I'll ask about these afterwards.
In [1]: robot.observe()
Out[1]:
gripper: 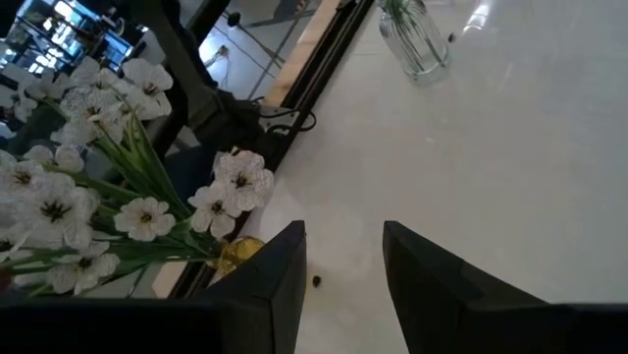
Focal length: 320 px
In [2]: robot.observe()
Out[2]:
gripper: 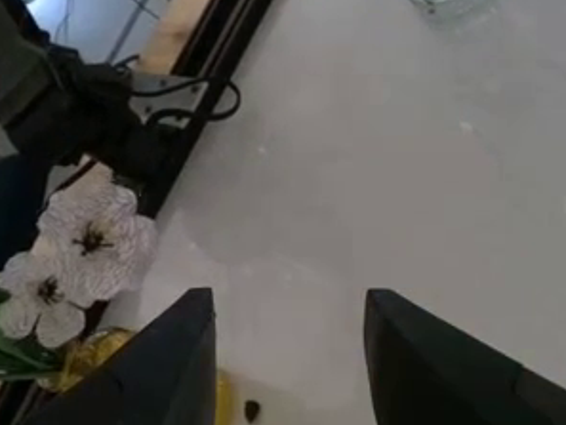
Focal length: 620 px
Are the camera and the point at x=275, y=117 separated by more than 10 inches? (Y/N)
Y

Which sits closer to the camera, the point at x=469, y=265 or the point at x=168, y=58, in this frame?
The point at x=469, y=265

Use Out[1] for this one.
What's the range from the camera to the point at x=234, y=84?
Approximately 116.4 inches

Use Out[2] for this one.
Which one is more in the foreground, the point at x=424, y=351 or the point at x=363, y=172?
The point at x=424, y=351

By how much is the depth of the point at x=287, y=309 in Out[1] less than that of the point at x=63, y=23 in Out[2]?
117.7 inches

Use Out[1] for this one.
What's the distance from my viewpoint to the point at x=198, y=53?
Approximately 20.3 inches

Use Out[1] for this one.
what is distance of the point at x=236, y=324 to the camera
Approximately 1.5 inches

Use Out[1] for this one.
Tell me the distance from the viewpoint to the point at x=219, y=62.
Approximately 136.3 inches

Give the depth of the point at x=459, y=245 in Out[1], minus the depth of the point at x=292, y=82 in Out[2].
-8.2 inches

